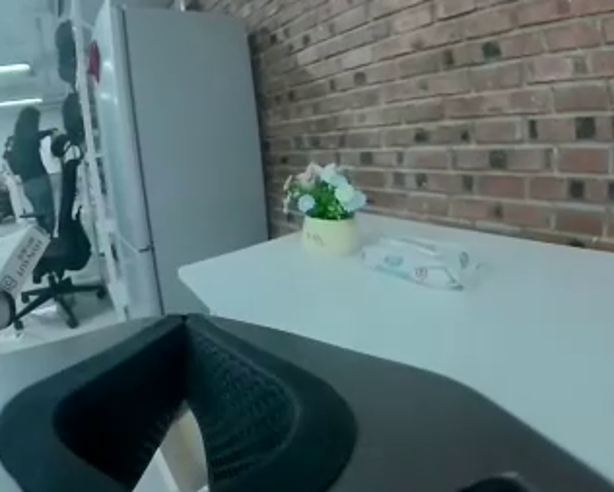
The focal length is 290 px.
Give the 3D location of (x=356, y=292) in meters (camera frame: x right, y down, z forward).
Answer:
(0.082, 0.077, 0.525)

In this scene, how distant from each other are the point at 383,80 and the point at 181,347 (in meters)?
0.855

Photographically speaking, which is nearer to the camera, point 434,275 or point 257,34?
point 434,275

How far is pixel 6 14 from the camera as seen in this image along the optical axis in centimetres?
134.3

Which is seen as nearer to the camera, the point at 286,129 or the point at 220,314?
the point at 220,314

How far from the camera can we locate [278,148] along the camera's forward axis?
1.131m

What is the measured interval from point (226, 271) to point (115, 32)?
785 mm

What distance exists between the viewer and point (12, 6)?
129.2 cm

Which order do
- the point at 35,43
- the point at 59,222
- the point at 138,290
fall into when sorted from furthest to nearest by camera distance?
the point at 35,43
the point at 59,222
the point at 138,290

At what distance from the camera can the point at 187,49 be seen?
2.547 feet

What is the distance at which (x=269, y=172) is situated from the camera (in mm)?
1214

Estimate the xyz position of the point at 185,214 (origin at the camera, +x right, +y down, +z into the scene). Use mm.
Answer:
(-404, -95, 939)

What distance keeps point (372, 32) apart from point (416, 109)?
9.88 inches

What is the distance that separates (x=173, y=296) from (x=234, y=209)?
1.280 ft

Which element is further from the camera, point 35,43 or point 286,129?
point 35,43

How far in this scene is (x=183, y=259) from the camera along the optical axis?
97.9cm

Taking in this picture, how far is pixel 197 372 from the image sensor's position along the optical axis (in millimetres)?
104

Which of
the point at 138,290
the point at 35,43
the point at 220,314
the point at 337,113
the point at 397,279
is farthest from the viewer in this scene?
the point at 35,43

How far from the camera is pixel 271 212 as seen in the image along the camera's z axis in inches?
50.62

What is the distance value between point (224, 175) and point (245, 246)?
11.69 inches

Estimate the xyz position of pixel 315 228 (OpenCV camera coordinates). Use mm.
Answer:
(19, -37, 660)

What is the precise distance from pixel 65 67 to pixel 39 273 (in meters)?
1.323

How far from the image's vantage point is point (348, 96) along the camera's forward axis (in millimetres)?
849
